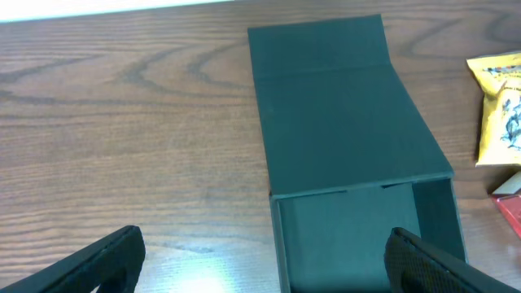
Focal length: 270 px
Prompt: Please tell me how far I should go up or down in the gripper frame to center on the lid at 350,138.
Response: down by 5.5 cm

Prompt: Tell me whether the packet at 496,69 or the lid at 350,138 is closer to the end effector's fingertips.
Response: lid

